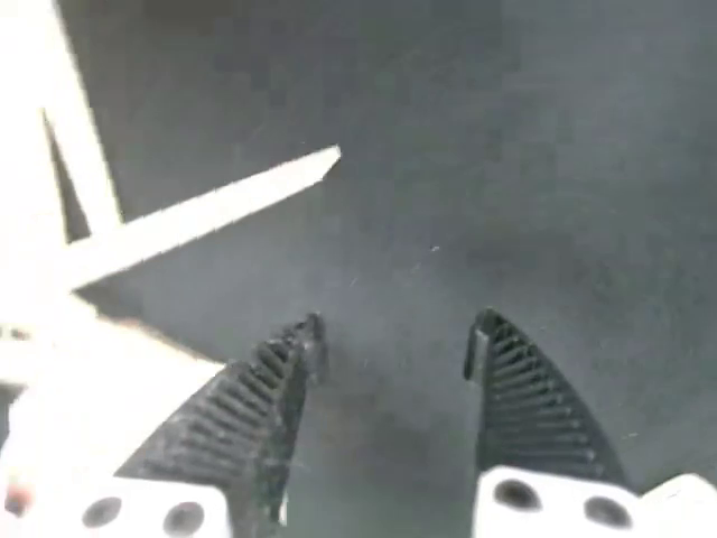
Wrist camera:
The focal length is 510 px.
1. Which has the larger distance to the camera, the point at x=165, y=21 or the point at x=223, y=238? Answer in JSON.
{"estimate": "point at x=223, y=238"}
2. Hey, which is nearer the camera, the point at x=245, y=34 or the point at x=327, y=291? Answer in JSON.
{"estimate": "point at x=245, y=34"}
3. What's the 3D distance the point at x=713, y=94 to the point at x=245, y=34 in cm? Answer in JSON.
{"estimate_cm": 14.2}
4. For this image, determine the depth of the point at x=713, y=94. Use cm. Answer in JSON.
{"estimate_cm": 15.5}
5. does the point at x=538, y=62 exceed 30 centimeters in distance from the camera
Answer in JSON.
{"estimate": false}
